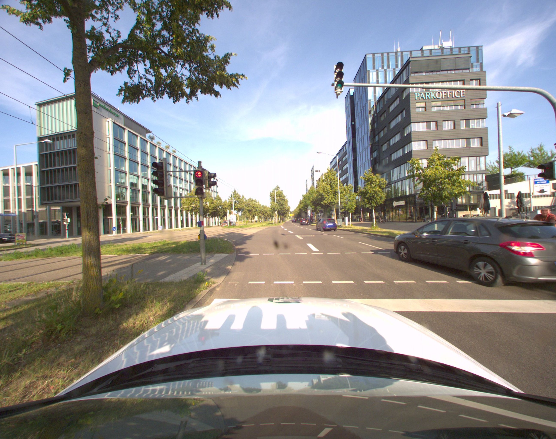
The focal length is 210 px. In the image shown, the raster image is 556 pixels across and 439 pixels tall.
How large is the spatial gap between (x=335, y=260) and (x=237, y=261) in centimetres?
347

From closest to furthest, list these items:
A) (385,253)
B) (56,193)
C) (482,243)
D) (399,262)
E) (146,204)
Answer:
(482,243) → (399,262) → (385,253) → (56,193) → (146,204)

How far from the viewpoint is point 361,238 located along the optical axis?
1495cm

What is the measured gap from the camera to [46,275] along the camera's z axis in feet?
19.7

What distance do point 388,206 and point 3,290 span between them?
163 ft

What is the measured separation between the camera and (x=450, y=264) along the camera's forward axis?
5.34 m

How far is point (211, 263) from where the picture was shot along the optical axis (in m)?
7.24

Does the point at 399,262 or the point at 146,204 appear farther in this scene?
the point at 146,204

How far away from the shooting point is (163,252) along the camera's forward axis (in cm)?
967

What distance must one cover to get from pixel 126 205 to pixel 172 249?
49663mm

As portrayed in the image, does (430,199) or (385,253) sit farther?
(430,199)

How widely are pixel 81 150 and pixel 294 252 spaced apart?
24.5 feet

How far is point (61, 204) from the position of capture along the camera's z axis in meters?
42.9

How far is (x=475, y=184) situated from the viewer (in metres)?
11.8

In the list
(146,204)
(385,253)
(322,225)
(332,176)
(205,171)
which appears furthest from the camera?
(146,204)

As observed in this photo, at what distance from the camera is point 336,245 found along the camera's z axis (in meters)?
11.2

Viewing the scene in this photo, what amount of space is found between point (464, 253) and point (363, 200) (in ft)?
56.5

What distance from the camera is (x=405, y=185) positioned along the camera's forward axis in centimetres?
4108

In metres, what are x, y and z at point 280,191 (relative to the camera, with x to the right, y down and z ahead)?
(-0.48, -7.73, 60.18)

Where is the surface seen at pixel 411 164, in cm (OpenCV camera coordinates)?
(847, -350, 1362)

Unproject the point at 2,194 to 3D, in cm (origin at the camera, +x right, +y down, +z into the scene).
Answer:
(-7341, -611, 5463)

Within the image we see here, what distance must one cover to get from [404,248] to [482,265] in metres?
2.50
